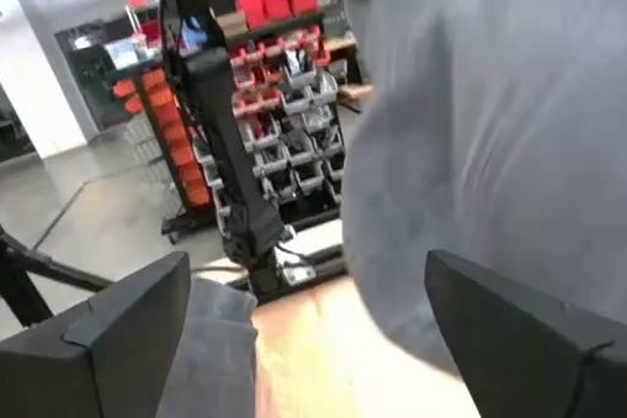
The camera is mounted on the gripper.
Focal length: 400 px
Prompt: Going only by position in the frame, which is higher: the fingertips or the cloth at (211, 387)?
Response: the fingertips

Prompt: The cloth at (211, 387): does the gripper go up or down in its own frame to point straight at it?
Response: down

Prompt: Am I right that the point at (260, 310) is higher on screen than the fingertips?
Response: no

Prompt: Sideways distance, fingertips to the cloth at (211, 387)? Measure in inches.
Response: left 2.3

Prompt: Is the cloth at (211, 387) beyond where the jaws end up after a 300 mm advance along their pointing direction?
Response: no

